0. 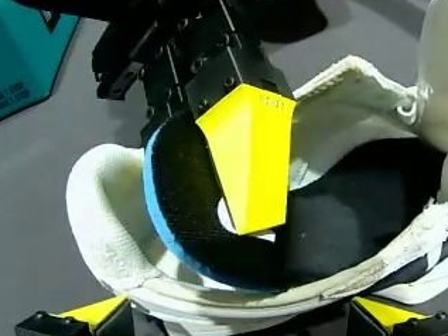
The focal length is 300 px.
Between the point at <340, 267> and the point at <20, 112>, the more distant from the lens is the point at <20, 112>.
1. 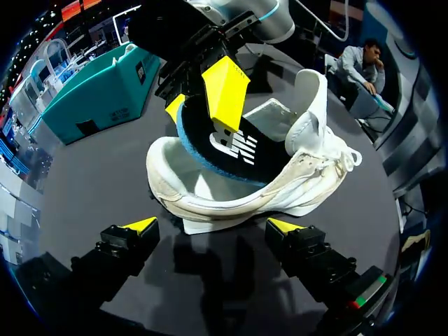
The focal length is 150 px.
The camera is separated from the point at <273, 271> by 5.8 inches.
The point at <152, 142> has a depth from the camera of 9.8 inches.
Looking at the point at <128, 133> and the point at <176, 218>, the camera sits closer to the point at <176, 218>.
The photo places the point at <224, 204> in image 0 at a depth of 3.3 inches.
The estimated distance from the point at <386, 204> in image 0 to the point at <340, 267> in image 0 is 2.2 inches.
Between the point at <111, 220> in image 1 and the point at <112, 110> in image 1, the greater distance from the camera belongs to the point at <112, 110> in image 1.
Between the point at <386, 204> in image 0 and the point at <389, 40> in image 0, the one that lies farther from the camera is the point at <389, 40> in image 0.
